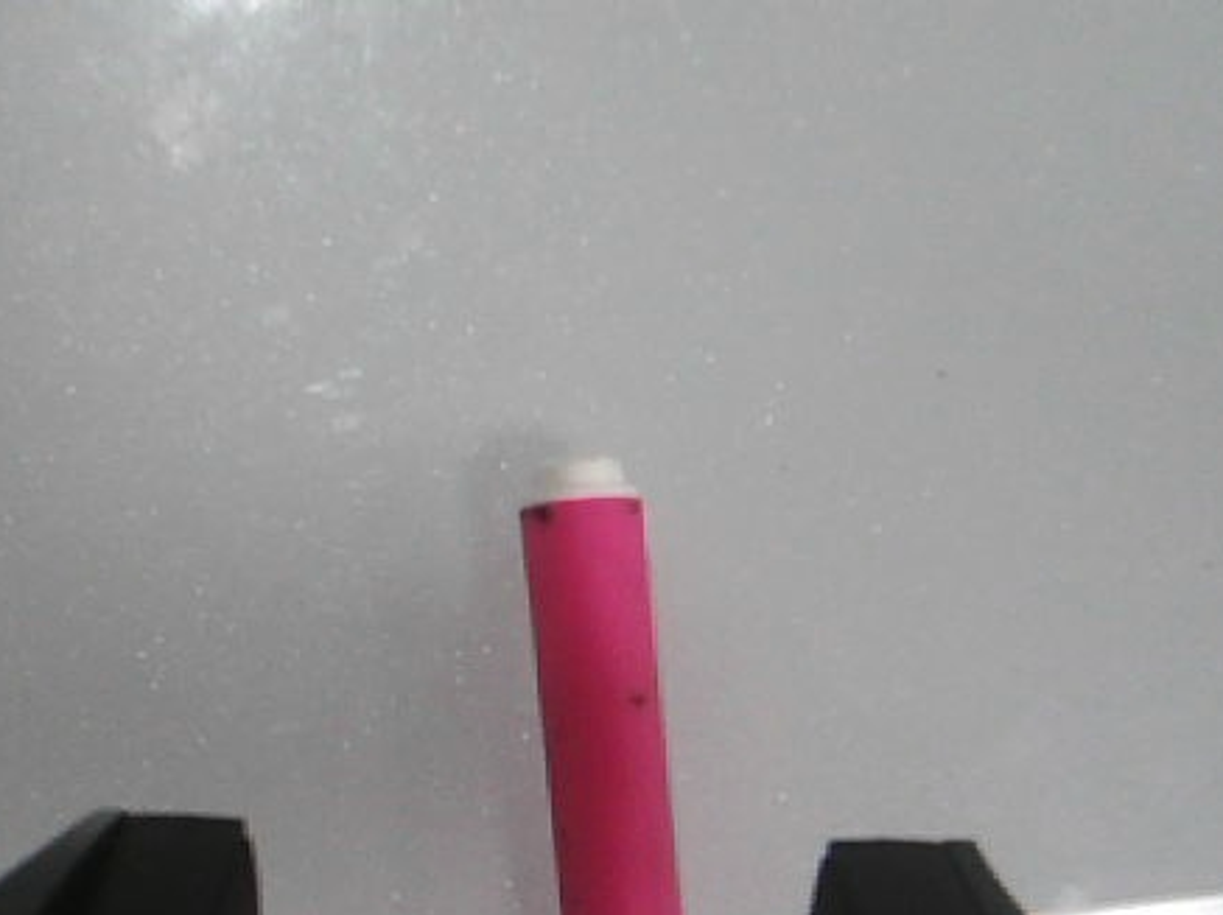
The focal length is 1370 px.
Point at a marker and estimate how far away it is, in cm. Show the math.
Position in the image: (586, 524)
Opposite edges: (559, 909), (679, 897)
Size in pixels = sqrt((679 - 559)^2 + (909 - 897)^2) = 121 px
Actual size ≈ 1.5 cm
Distance from the camera = focal length * actual size / size in pixels = 1370 * 1.5 / 121 = 17.0 cm
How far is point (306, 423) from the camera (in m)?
0.179
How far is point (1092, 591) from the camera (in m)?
0.181
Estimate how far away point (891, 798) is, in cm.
17.9
